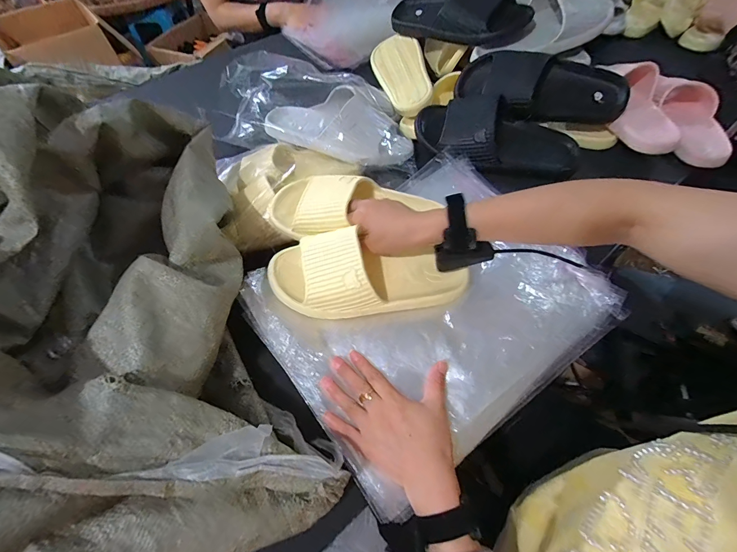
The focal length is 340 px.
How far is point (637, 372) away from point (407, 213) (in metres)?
0.66

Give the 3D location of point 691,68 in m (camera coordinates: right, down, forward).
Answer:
(0.732, -0.471, 0.781)

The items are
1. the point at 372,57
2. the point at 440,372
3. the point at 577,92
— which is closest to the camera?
the point at 440,372

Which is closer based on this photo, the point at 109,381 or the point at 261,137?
the point at 109,381

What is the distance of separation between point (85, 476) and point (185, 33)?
8.770 ft

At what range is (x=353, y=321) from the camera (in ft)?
1.43

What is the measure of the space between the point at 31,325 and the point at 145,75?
1.00 meters

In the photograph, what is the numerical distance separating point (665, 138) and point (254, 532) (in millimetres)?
797

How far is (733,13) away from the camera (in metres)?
0.77

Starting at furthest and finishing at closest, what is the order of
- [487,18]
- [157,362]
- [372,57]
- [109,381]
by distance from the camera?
[372,57], [487,18], [157,362], [109,381]

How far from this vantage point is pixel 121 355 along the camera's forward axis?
321 millimetres

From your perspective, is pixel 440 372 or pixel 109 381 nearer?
pixel 109 381

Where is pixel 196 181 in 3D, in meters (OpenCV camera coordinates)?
(-0.222, -0.123, 0.444)

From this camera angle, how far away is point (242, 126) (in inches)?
27.20

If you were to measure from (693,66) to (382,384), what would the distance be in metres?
1.02

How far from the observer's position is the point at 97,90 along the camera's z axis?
100.8cm

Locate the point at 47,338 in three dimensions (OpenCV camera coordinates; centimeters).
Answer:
(-32.0, 6.3, 34.3)

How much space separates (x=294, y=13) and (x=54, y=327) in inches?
38.27

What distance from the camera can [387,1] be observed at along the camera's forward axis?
0.84 m

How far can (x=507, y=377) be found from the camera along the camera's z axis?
0.39m

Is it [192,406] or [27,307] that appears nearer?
[192,406]

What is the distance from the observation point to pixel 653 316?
2.441ft

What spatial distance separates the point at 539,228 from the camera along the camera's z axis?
0.35 m
